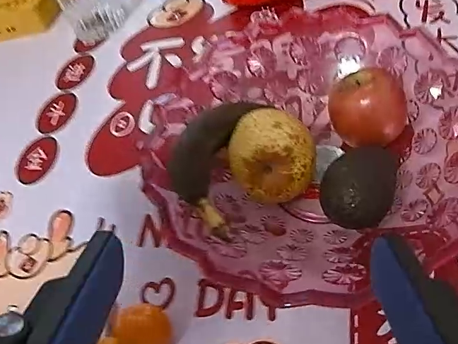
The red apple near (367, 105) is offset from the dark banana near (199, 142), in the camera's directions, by 13.1 cm to the right, 2.8 cm up and 0.2 cm forward.
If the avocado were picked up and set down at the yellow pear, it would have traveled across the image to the left.
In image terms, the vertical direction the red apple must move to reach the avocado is down.
